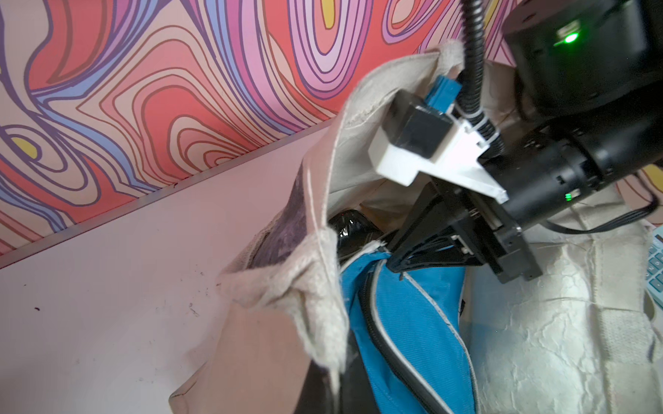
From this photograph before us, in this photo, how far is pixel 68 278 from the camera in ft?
1.212

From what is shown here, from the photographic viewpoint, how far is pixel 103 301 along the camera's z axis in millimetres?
358

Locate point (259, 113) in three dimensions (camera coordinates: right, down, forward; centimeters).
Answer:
(-14.5, -17.8, 50.3)

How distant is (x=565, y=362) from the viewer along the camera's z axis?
213 mm

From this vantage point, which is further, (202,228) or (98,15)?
(202,228)

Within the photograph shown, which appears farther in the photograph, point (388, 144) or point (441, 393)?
point (441, 393)

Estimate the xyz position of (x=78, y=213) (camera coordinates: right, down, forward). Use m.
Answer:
(-0.425, 0.010, 0.420)

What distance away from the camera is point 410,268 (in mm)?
217

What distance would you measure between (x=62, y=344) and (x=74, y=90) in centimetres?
30.9

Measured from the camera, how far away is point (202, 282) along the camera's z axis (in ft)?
1.249

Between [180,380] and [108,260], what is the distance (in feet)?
0.694

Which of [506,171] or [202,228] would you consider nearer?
[506,171]

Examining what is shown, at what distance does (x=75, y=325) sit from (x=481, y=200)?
19.87 inches

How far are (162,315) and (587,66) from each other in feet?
1.591

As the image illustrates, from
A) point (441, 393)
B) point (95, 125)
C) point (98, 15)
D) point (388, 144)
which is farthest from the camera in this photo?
point (95, 125)

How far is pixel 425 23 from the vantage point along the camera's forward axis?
607mm

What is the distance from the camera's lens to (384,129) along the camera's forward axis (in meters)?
0.143

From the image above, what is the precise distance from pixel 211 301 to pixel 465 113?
385 mm

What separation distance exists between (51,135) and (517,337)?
59.8cm

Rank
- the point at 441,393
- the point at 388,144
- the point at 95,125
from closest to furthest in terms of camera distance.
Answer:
the point at 388,144 → the point at 441,393 → the point at 95,125

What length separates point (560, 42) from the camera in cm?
12.8

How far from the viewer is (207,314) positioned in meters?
0.360

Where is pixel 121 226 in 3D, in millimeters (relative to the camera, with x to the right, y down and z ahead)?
(-350, 31, 417)
